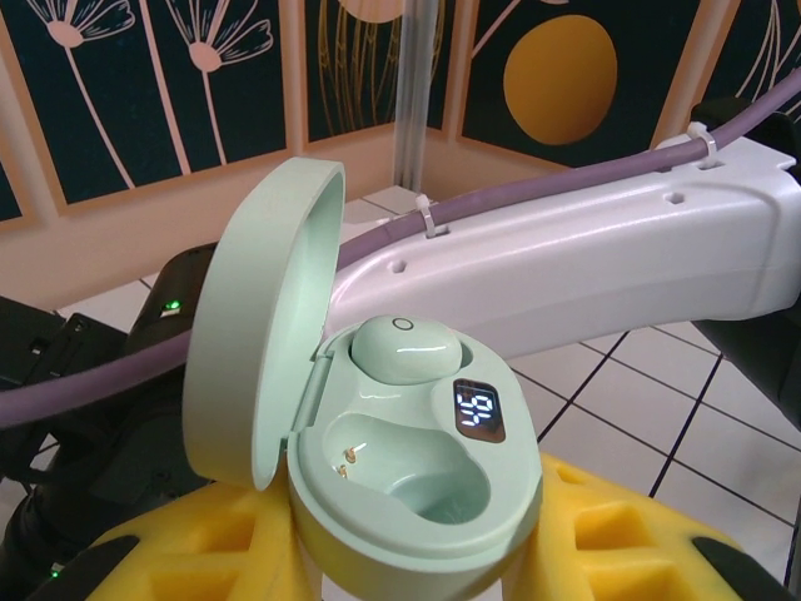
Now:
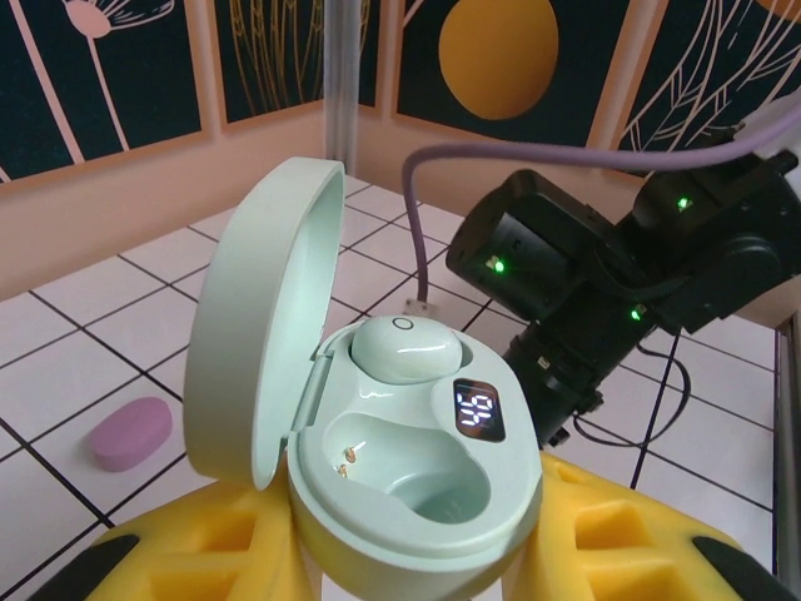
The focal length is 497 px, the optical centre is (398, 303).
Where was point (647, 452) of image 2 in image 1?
[673, 461]
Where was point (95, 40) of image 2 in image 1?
[208, 74]
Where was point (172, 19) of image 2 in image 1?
[269, 54]
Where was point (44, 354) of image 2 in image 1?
hidden
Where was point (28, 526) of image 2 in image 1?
hidden
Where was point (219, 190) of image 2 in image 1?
hidden
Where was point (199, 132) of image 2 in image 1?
[284, 150]
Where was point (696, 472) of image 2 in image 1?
[721, 483]
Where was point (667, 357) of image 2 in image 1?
[706, 378]
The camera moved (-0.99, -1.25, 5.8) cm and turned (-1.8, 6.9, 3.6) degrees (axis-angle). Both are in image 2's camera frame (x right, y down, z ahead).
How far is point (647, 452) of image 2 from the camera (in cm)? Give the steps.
Match in image 1: (673, 461)
Lens distortion: small
With the camera's turn undone = (673, 461) rotated by (1.8, -6.9, -3.6) degrees = (606, 421)
Shift in x = 606 - 647 = -41 px
Pixels from centre = 606 - 398 = 208 px
Depth = (focal length × move right - pixels from centre × move ahead) / shift = (497 × (-0.99) - 208 × 5.8) / (-41) = (-492.03 - 1206.4) / (-41) = -1698.43 / (-41) = 41.4 cm
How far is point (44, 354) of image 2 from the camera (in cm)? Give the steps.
Match in image 1: hidden, so can't triangulate
Depth ≈ 45.2 cm
